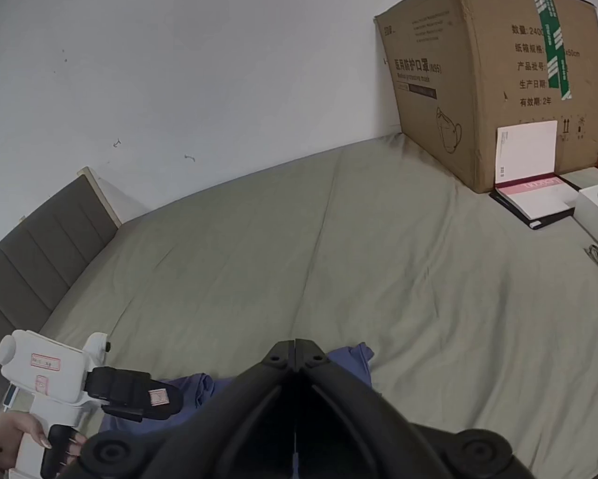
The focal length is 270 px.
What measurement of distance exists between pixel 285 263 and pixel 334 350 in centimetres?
23.4

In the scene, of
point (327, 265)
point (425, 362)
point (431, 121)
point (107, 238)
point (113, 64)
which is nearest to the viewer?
point (425, 362)

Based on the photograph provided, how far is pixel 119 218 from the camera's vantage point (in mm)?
1266

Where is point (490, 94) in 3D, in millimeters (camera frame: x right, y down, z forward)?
(403, -299, 405)

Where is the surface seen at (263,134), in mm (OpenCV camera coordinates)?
(-147, -440, 1047)

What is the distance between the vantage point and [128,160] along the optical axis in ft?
3.57

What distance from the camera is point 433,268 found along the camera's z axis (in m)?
0.42

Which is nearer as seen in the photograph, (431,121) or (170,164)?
(431,121)

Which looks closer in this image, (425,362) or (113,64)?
(425,362)

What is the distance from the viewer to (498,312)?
1.012 ft

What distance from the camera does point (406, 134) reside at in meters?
0.98

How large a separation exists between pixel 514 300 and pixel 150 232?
3.773 feet

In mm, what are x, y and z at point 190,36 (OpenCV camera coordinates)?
(-427, -805, 792)

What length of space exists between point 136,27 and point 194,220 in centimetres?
89.0

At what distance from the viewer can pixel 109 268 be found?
2.744 ft

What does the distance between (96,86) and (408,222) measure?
4.578 feet

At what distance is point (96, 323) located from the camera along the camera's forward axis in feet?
1.90

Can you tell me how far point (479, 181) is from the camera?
1.746 feet

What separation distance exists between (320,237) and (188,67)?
89.4 centimetres

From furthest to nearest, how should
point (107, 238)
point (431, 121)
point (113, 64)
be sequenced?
1. point (107, 238)
2. point (113, 64)
3. point (431, 121)

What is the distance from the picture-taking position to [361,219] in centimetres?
59.6

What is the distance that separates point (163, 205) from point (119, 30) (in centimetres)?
88.6

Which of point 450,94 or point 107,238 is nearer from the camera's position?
point 450,94
